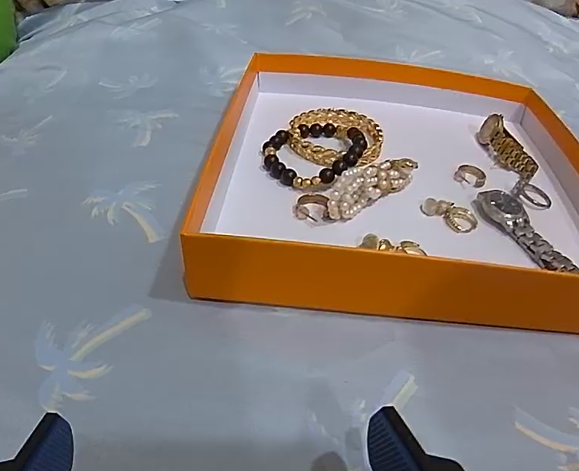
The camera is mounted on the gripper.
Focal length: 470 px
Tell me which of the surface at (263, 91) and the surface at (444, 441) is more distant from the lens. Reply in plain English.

The surface at (263, 91).

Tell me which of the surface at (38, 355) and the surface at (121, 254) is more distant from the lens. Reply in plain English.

The surface at (121, 254).

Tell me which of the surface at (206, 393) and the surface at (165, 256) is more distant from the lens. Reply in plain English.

The surface at (165, 256).

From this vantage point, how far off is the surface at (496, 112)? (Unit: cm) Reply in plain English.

Approximately 32.1 centimetres.

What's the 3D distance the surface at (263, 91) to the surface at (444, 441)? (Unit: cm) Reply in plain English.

26.6 centimetres

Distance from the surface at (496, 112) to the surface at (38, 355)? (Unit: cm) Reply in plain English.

Roughly 33.0 centimetres.

